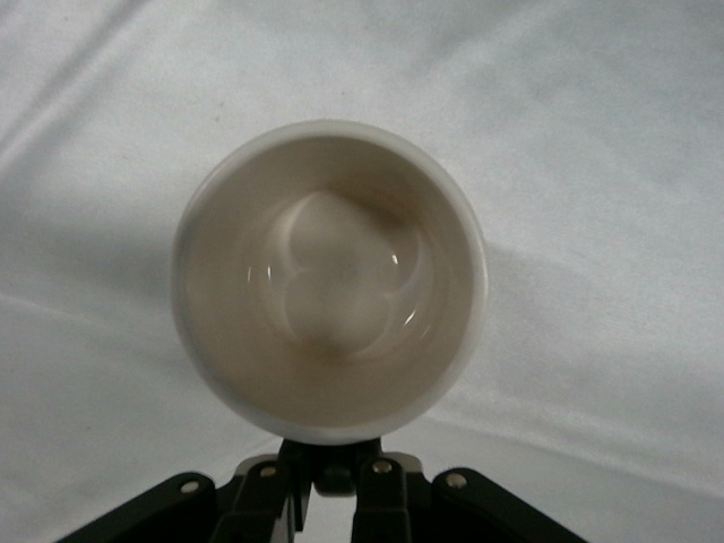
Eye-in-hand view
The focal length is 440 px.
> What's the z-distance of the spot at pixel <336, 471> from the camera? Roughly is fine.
Approximately 13 centimetres.
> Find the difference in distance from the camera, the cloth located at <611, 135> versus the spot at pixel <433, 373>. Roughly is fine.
Around 7 centimetres, I think.
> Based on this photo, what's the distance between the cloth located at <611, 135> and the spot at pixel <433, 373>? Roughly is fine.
Around 17 centimetres.
